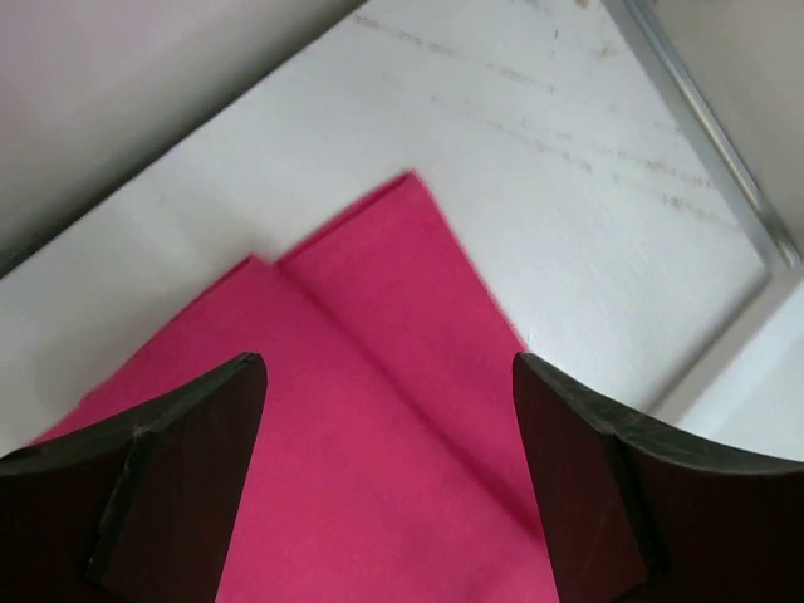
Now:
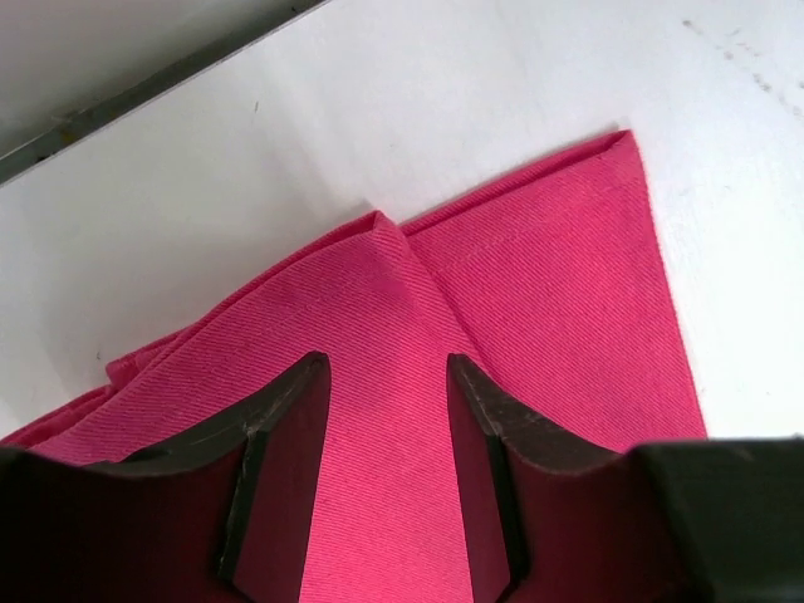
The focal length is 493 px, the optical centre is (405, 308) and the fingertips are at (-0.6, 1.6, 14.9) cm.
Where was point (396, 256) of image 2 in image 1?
[270, 283]
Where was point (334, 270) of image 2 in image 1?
[225, 301]
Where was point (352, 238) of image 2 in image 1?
[235, 277]
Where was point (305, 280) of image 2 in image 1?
[207, 312]
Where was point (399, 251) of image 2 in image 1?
[272, 279]
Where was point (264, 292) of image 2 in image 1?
[177, 325]
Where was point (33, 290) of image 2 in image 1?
[22, 353]
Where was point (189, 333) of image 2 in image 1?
[127, 362]
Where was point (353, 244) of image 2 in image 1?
[236, 281]
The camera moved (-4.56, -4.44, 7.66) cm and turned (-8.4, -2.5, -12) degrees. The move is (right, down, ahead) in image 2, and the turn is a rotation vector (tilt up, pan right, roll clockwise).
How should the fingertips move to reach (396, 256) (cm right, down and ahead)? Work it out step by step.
In image 1: (270, 283)
Lens distortion: small
Without the rotation = (270, 283) rotated by (8.4, 2.5, 12) degrees = (306, 185)
Parallax in x = 306 - 396 = -90 px
Pixels from centre = 306 - 405 = -99 px
Depth = (focal length · move right - pixels from centre · move ahead) / parallax = (493 · (-4.56) - (-99) · 7.66) / (-90) = (-2248.08 - (-758.34)) / (-90) = -1489.74 / (-90) = 16.6 cm
Right of the camera = (x - centre x) · depth / focal length = (396 - 405) · 16.6 / 493 = -0.3 cm
Down from the camera = (y - centre y) · depth / focal length = (256 - 308) · 16.6 / 493 = -1.8 cm
From the fingertips = (right, down, depth) - fingertips = (-0.3, -1.8, 16.6) - (-0.6, 1.6, 14.9) = (0.3, -3.4, 1.7) cm
If I closed now, would that point be between the fingertips? no
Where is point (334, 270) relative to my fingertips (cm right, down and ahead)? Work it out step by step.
In image 1: (225, 301)
Lens distortion: small
Without the rotation = (225, 301) rotated by (8.4, 2.5, 12) degrees = (259, 194)
Parallax in y = 194 - 270 = -76 px
Pixels from centre = 194 - 308 = -114 px
Depth = (focal length · move down - pixels from centre · move ahead) / parallax = (493 · (-4.44) - (-114) · 7.66) / (-76) = (-2188.92 - (-873.24)) / (-76) = -1315.68 / (-76) = 17.3 cm
Right of the camera = (x - centre x) · depth / focal length = (334 - 405) · 17.3 / 493 = -2.5 cm
Down from the camera = (y - centre y) · depth / focal length = (270 - 308) · 17.3 / 493 = -1.3 cm
From the fingertips = (right, down, depth) - fingertips = (-2.5, -1.3, 17.3) - (-0.6, 1.6, 14.9) = (-1.9, -2.9, 2.4) cm
If I closed now, would that point be between the fingertips? no
